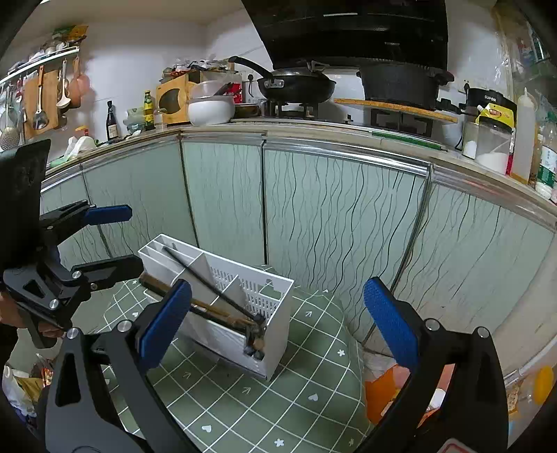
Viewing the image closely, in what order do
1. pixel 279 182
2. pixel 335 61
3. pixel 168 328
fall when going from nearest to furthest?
pixel 168 328 → pixel 279 182 → pixel 335 61

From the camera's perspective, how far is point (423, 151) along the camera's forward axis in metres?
0.352

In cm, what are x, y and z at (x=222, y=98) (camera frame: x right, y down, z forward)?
(-19.3, -44.9, 66.6)

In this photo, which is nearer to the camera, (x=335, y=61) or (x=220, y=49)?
(x=335, y=61)

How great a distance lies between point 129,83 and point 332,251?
56.40 inches

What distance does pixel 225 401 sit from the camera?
0.798ft

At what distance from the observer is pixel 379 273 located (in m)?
0.525

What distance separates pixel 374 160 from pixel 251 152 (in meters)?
0.357

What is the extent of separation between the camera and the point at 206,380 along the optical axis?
0.894ft

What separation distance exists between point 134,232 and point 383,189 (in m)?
0.895

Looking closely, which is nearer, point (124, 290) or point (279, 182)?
point (124, 290)

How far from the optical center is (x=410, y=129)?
0.580 meters

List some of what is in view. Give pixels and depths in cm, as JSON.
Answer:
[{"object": "white plastic utensil holder", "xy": [275, 289], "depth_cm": 26.3}, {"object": "orange bag", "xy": [383, 387], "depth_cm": 40.6}]

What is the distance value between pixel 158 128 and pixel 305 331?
4.025ft

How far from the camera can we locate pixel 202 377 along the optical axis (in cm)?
27.6

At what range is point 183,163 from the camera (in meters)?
0.860

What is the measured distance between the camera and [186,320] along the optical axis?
26.9 cm

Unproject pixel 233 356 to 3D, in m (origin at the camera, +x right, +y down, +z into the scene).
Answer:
(-0.062, 0.193, 0.261)
